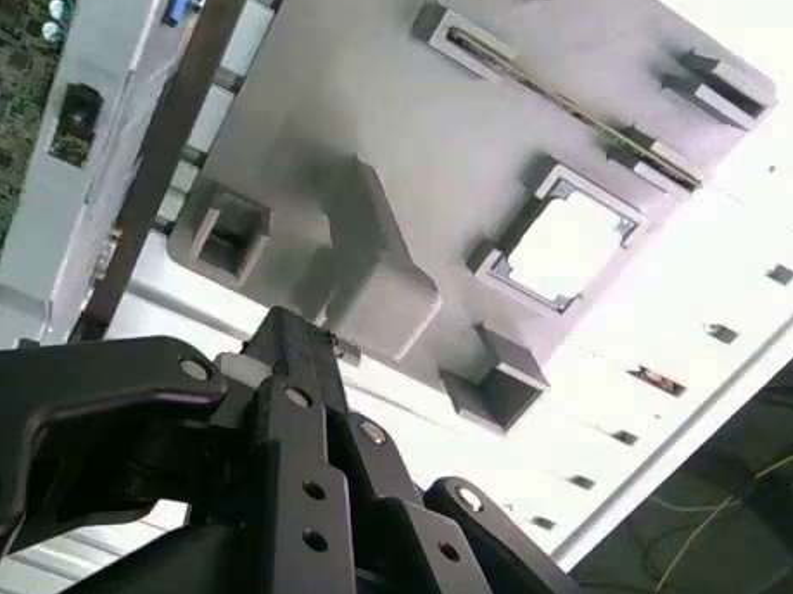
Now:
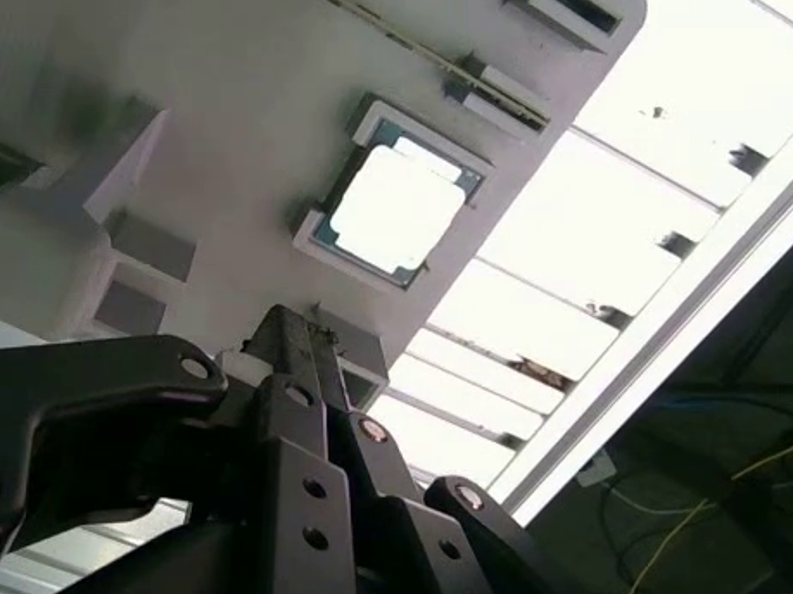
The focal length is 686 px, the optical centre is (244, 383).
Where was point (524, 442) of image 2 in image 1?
[636, 439]
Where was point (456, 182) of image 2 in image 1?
[615, 227]
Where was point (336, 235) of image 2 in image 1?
[510, 269]
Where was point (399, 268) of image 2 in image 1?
[559, 296]
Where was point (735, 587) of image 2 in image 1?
[755, 581]
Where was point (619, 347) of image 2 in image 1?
[726, 358]
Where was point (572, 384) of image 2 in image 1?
[682, 389]
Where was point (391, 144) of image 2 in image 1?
[564, 197]
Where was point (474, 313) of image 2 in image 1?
[607, 330]
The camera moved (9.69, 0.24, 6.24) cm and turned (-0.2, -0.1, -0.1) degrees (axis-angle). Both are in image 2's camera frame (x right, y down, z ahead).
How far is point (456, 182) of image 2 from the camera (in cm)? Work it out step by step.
Match in image 1: (615, 227)
Lens distortion: small
Corrected for the turn = (615, 227) rotated by (0.2, 0.1, 0.1) degrees = (617, 225)
Parallax in x = 617 - 456 = 161 px
Pixels from centre = 617 - 244 = 373 px
Depth = (focal length · move right - pixels from centre · move ahead) / parallax = (686 · 9.69 - 373 · 6.24) / 161 = (6647.34 - 2327.52) / 161 = 4319.82 / 161 = 26.8 cm
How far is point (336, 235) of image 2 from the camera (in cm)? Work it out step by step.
Match in image 1: (510, 269)
Lens distortion: small
Corrected for the turn = (510, 269) rotated by (0.2, 0.1, 0.1) degrees = (512, 267)
Parallax in x = 512 - 336 = 176 px
Pixels from centre = 512 - 244 = 268 px
Depth = (focal length · move right - pixels from centre · move ahead) / parallax = (686 · 9.69 - 268 · 6.24) / 176 = (6647.34 - 1672.32) / 176 = 4975.02 / 176 = 28.3 cm
